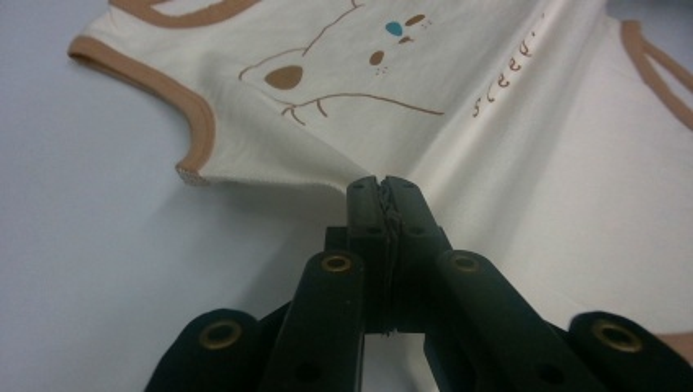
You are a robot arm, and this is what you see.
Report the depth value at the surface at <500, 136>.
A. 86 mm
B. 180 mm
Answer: B. 180 mm
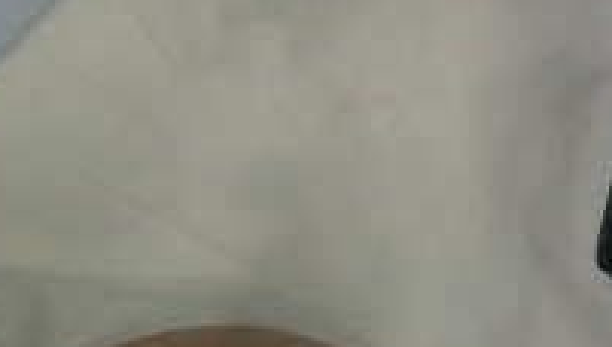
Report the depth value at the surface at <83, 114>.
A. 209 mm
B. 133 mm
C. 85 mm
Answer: A. 209 mm
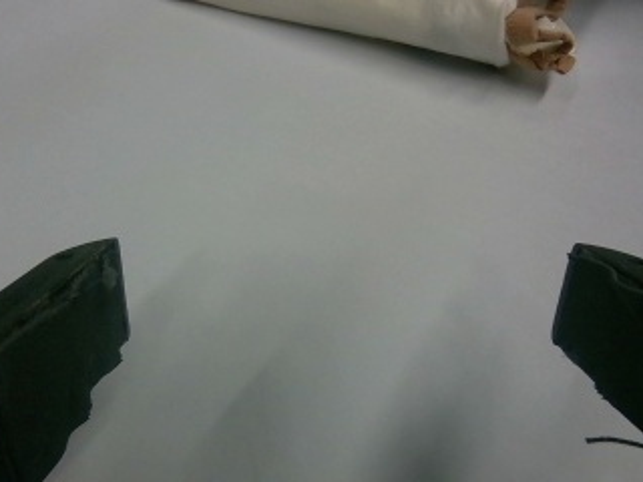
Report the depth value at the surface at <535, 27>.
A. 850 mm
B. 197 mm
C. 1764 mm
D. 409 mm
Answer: B. 197 mm
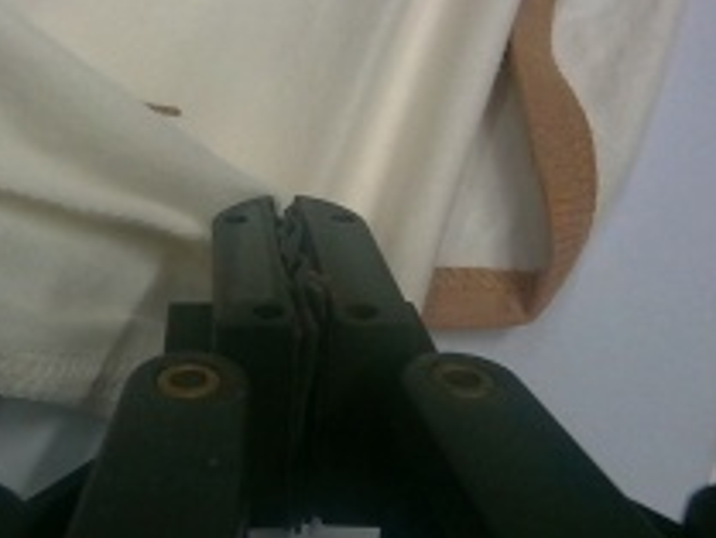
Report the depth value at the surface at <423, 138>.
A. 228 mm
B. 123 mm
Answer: B. 123 mm
